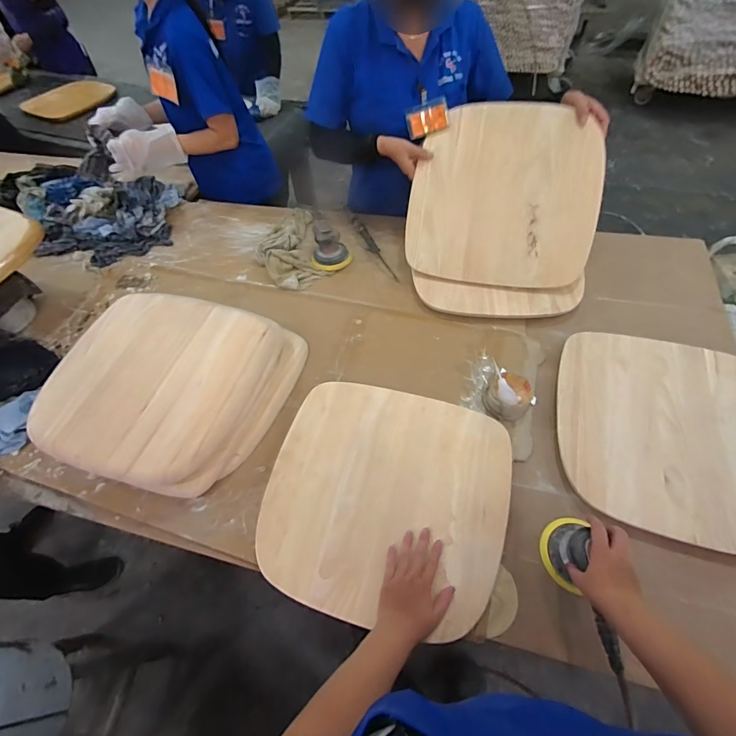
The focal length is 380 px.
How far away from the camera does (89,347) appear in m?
0.845

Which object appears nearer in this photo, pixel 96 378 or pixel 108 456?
pixel 108 456

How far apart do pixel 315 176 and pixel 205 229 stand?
1.472m

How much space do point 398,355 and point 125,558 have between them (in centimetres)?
139.0

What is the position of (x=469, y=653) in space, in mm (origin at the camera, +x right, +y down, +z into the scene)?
(309, 871, 1171)

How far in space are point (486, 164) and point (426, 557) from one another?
0.883 meters

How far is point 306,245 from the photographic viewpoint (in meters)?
1.157

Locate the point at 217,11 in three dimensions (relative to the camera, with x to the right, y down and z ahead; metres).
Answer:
(-0.652, -1.543, 1.663)

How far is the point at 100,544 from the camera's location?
149.7cm

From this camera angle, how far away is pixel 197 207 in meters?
1.286

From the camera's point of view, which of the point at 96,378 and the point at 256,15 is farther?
the point at 256,15

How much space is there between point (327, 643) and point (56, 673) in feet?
2.423

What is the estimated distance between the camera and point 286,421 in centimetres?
84.8

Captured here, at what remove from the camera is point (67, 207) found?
1.250 meters

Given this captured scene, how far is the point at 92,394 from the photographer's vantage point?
787 mm

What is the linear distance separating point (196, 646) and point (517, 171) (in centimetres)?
178.7

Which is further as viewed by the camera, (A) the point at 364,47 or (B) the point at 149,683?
(B) the point at 149,683

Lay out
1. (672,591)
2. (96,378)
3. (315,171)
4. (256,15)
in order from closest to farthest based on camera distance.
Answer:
(672,591)
(96,378)
(256,15)
(315,171)

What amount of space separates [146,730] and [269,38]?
2754 mm

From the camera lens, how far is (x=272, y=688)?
1.247 m

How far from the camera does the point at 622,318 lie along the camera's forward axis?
96.6 centimetres

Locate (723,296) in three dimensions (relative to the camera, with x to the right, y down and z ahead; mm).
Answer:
(883, -176, 953)

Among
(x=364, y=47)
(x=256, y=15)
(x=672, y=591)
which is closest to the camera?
(x=672, y=591)
